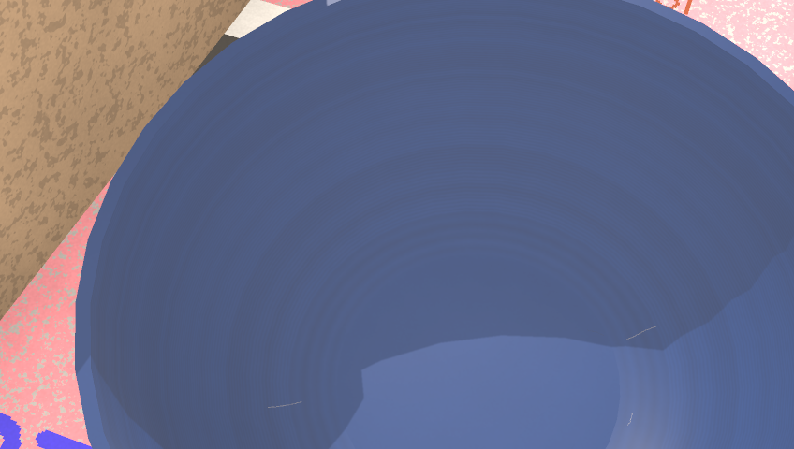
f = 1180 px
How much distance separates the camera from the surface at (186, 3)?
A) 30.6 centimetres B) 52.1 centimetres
A
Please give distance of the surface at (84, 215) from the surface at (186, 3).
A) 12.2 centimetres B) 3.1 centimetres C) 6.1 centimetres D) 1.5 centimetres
C
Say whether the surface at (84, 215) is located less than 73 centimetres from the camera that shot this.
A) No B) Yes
B
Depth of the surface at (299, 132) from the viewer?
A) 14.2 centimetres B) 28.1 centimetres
B
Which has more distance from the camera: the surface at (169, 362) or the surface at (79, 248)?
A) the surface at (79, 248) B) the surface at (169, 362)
A
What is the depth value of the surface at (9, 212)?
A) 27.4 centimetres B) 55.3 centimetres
A
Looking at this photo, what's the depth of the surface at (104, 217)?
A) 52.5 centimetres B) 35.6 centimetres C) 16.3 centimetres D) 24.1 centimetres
D
